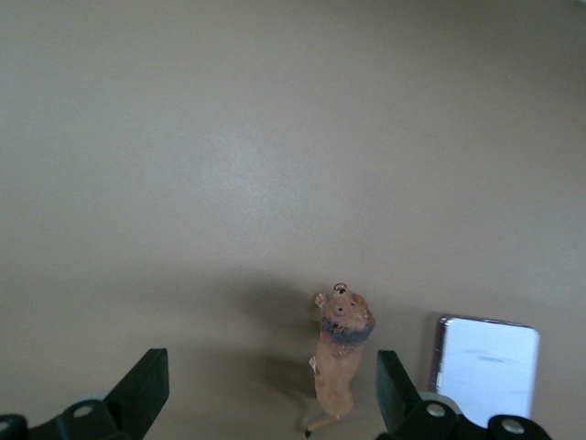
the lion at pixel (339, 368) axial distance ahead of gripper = 2.9 in
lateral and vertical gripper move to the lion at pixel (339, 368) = 1.6 in right and 1.7 in down
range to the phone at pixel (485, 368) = 10.7 in
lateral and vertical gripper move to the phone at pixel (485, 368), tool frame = 6.2 in right and 2.3 in down
